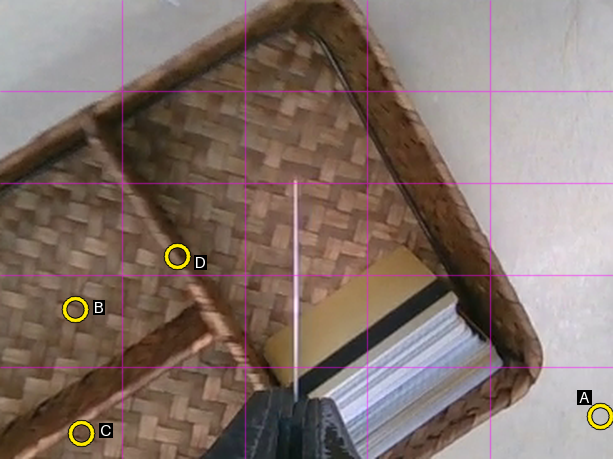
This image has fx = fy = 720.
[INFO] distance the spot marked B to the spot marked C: 62 millimeters.
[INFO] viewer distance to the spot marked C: 352 millimeters.
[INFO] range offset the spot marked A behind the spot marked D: 117 millimeters.
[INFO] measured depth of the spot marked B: 348 millimeters.
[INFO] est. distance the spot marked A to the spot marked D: 264 millimeters.
